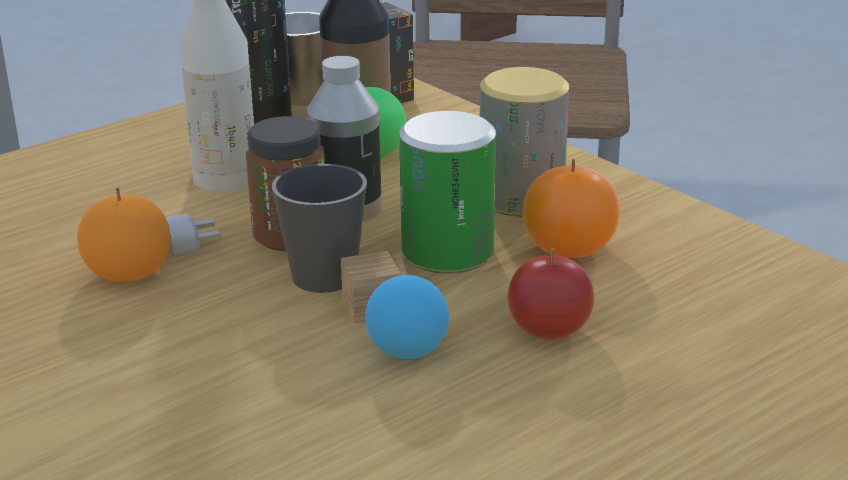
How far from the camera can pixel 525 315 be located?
0.901m

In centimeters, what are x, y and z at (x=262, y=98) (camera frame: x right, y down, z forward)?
(-15.3, -13.4, 122.7)

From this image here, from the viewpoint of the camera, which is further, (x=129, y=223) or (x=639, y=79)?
(x=639, y=79)

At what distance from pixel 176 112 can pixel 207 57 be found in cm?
23.4

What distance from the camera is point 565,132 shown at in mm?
1079

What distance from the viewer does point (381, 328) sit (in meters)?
0.876

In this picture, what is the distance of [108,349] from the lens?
92.0cm

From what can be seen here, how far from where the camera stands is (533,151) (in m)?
1.063

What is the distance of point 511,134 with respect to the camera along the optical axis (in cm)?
105.8

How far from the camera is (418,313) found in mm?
870

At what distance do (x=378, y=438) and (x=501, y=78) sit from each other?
0.377m

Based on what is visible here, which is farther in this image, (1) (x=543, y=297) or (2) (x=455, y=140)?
(2) (x=455, y=140)

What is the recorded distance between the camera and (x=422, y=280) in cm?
89.0

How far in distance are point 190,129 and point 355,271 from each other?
273 mm

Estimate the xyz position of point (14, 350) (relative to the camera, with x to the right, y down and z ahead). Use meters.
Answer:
(-0.292, 0.079, 0.920)

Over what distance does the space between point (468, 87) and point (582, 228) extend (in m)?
1.436

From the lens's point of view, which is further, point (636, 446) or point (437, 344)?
point (437, 344)
